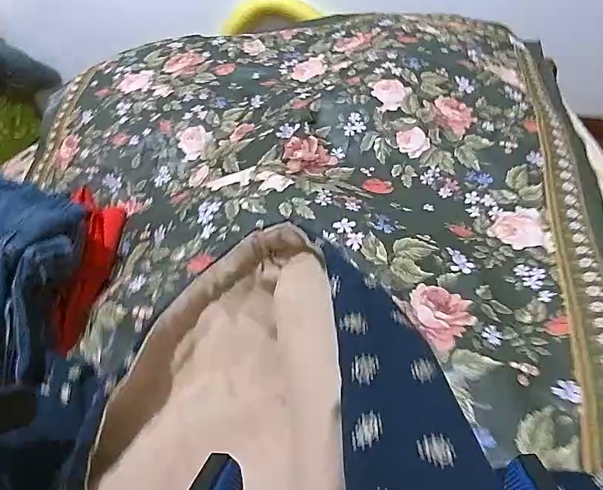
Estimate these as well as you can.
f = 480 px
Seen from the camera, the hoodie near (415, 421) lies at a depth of 15 cm.
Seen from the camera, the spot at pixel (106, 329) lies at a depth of 33 cm.
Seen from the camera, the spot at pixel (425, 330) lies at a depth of 29 cm.
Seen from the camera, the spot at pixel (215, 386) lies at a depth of 25 cm.
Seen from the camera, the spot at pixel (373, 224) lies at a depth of 35 cm.
